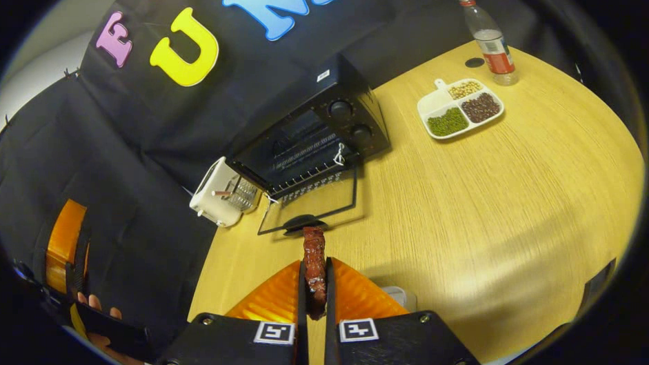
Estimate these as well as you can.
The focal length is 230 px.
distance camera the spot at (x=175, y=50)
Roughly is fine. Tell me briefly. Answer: It's roughly 515 mm from the lens.
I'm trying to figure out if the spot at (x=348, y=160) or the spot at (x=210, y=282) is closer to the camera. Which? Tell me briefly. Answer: Looks like the spot at (x=348, y=160).
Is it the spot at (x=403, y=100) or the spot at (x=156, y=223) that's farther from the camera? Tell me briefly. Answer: The farther one is the spot at (x=156, y=223).
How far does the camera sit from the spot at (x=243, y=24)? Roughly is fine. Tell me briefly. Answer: Estimated at 470 mm.
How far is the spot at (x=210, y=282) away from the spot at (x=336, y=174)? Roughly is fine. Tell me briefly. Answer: It comes to 530 mm.
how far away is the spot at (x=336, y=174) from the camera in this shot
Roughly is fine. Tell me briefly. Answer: 428 mm, roughly.
